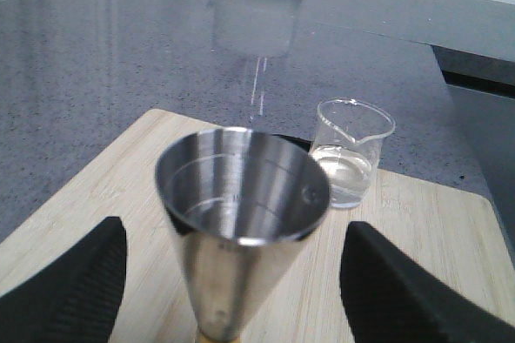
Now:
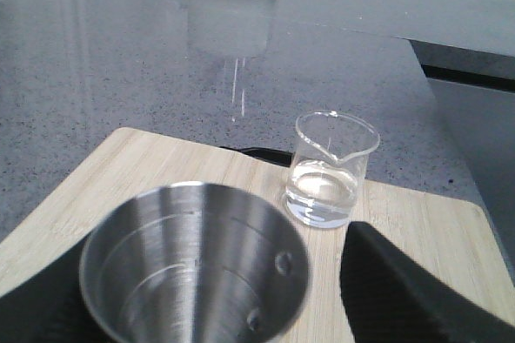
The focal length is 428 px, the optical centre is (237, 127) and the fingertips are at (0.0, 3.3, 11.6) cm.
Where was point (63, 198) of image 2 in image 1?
[101, 166]
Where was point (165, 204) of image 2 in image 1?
[217, 143]
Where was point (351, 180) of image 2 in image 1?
[366, 166]
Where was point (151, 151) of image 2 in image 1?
[181, 131]
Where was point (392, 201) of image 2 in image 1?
[404, 189]
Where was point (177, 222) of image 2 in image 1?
[223, 161]
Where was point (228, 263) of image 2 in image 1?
[260, 199]
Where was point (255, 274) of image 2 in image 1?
[282, 207]
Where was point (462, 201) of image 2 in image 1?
[471, 194]
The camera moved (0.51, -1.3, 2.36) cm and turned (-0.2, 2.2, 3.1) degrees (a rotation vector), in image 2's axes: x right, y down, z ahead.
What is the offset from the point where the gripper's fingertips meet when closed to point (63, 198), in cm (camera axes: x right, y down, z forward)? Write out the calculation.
Same point in image 1: (101, 166)
Lens distortion: small
With the camera's turn undone = (101, 166) rotated by (0.2, -2.2, -3.1) degrees = (85, 173)
Shift in y = 173 - 198 = -25 px
Pixels from centre = 173 - 127 = 46 px
Depth = (focal length · move down - pixels from centre · move ahead) / shift = (428 · (-1.3) - 46 · 2.36) / (-25) = (-556.4 - 108.56) / (-25) = -664.96 / (-25) = 26.6 cm
Right of the camera = (x - centre x) · depth / focal length = (63 - 237) · 26.6 / 428 = -10.8 cm
Down from the camera = (y - centre y) · depth / focal length = (198 - 127) · 26.6 / 428 = 4.4 cm
Offset = (right, down, depth) - fingertips = (-10.8, 4.4, 26.6) - (0.0, 3.3, 11.6) = (-10.8, 1.1, 15.0) cm
Between the fingers? no
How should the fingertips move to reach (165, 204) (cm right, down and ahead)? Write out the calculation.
Same point in image 1: (217, 143)
Lens distortion: small
With the camera's turn undone = (217, 143) rotated by (0.2, -2.2, -3.1) degrees = (201, 143)
Shift in y = 143 - 204 = -61 px
Pixels from centre = 143 - 127 = 16 px
Depth = (focal length · move down - pixels from centre · move ahead) / shift = (428 · (-1.3) - 16 · 2.36) / (-61) = (-556.4 - 37.76) / (-61) = -594.16 / (-61) = 9.7 cm
Right of the camera = (x - centre x) · depth / focal length = (165 - 237) · 9.7 / 428 = -1.6 cm
Down from the camera = (y - centre y) · depth / focal length = (204 - 127) · 9.7 / 428 = 1.7 cm
Offset = (right, down, depth) - fingertips = (-1.6, 1.7, 9.7) - (0.0, 3.3, 11.6) = (-1.6, -1.6, -1.9) cm
Between the fingers? no
